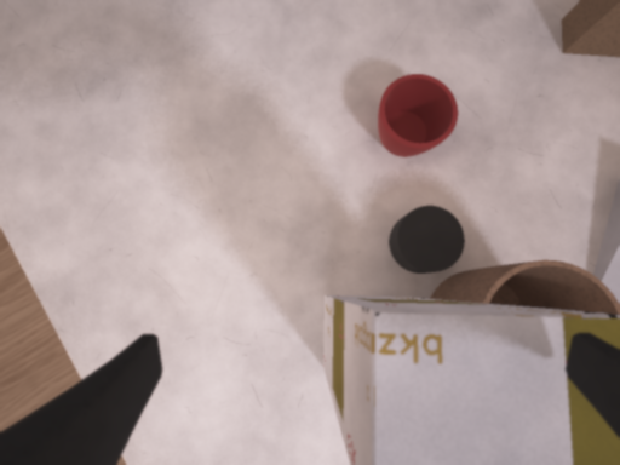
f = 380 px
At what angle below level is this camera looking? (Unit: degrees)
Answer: 82
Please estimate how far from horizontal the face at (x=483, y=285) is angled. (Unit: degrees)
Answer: 90
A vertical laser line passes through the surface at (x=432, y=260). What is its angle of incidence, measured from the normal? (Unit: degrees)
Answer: 0
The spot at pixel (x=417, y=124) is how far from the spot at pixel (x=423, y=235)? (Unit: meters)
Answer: 0.093
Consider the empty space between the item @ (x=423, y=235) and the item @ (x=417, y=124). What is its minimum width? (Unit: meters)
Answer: 0.037
